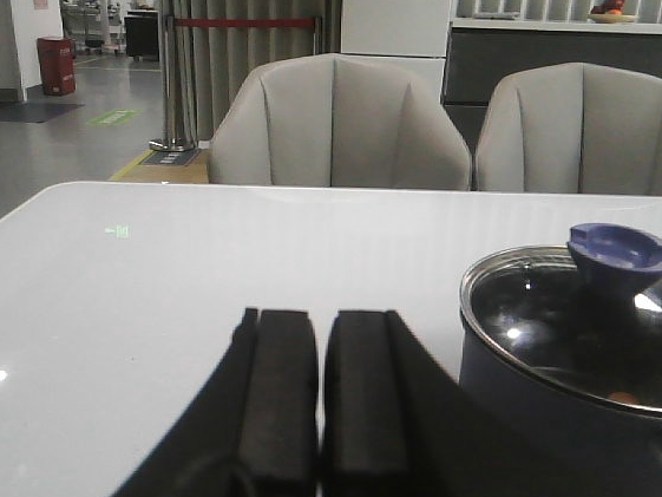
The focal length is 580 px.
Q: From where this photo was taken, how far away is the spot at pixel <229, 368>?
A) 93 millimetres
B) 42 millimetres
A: A) 93 millimetres
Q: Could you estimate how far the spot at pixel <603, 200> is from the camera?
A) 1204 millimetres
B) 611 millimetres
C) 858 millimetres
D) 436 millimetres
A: C) 858 millimetres
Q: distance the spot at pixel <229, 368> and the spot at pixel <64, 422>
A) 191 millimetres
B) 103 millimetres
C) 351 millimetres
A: C) 351 millimetres
